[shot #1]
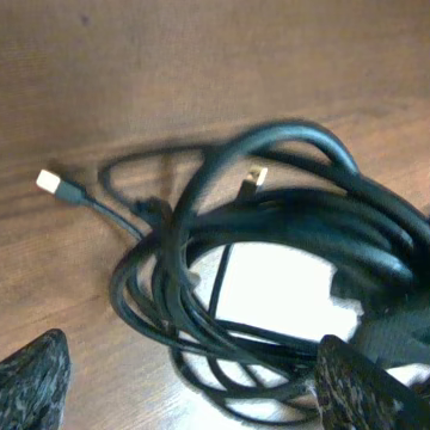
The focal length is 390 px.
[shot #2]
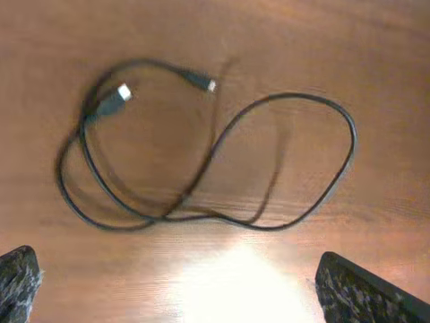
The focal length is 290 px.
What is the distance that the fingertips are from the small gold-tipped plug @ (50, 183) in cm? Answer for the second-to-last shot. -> 20.5
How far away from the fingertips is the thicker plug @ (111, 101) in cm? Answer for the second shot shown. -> 24.7
